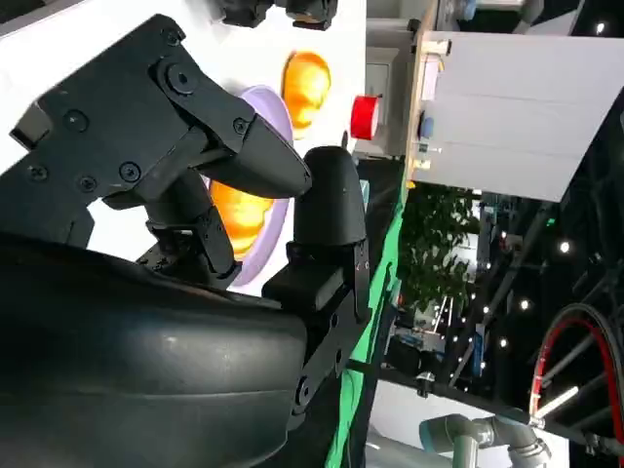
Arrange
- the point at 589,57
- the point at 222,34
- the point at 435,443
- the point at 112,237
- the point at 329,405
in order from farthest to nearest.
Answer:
the point at 589,57, the point at 435,443, the point at 329,405, the point at 222,34, the point at 112,237

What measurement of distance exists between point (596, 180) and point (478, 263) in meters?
1.55

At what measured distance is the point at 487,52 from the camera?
1901mm

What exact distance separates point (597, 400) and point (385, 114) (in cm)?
369.6

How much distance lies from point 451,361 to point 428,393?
15.330ft

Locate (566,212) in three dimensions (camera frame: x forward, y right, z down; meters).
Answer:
(4.132, 2.776, -0.277)

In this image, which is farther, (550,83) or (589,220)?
(589,220)

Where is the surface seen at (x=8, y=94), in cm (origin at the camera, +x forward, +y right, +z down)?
(17.1, -13.8, -6.5)

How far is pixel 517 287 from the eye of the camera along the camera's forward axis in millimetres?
4747

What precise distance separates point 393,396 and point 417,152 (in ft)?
4.92

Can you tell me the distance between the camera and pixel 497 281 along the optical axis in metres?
4.85

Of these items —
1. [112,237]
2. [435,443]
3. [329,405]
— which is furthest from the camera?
[435,443]

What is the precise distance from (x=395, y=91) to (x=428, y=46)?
11.29 inches

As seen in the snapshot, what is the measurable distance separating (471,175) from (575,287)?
262.0cm

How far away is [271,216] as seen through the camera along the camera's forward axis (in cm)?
46.1

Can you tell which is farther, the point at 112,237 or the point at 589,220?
the point at 589,220

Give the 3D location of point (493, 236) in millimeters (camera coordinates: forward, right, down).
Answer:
(4650, 2213, -11)

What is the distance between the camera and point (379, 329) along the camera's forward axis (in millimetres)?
1404

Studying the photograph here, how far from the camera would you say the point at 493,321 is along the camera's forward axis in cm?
502.1

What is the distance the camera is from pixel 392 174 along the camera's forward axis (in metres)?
1.25

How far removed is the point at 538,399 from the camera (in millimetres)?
4856

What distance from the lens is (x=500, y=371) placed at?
4.99 metres

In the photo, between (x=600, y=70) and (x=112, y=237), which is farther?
(x=600, y=70)
